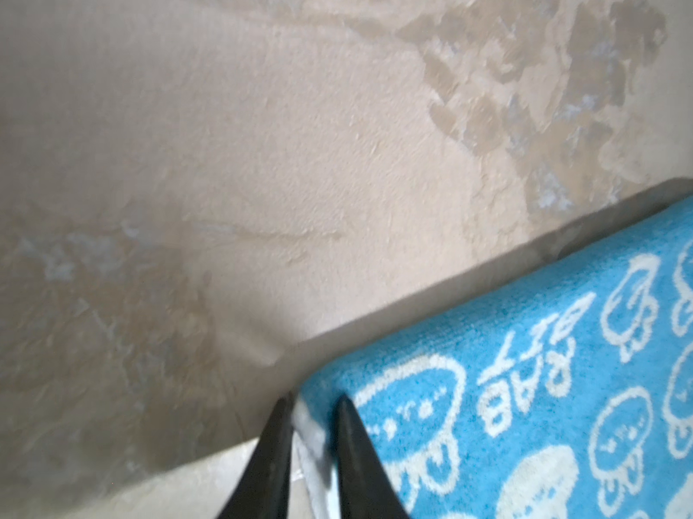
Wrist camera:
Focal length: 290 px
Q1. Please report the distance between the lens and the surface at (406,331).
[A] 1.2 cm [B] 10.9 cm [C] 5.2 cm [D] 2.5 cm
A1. [B] 10.9 cm

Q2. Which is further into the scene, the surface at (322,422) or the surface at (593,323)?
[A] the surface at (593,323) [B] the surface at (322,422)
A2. [A] the surface at (593,323)

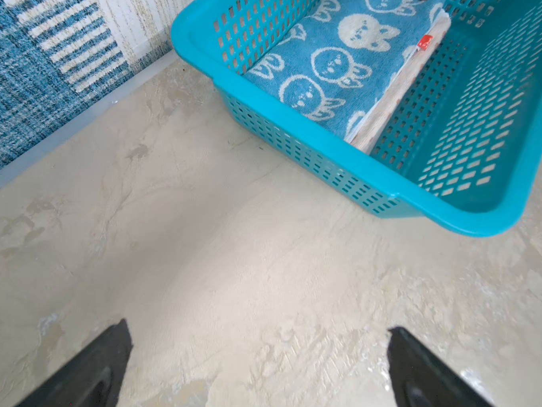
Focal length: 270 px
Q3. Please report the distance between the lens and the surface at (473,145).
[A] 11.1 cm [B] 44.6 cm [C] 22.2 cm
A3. [C] 22.2 cm

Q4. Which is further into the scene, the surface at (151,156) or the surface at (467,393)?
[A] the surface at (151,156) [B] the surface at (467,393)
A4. [A] the surface at (151,156)

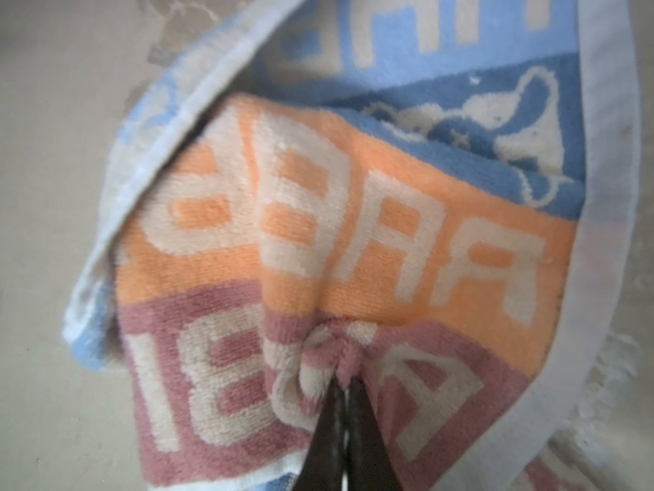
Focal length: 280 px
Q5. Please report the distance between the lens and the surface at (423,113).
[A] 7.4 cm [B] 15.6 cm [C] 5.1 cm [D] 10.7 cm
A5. [D] 10.7 cm

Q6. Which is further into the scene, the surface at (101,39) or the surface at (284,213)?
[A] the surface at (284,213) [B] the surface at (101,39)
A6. [B] the surface at (101,39)

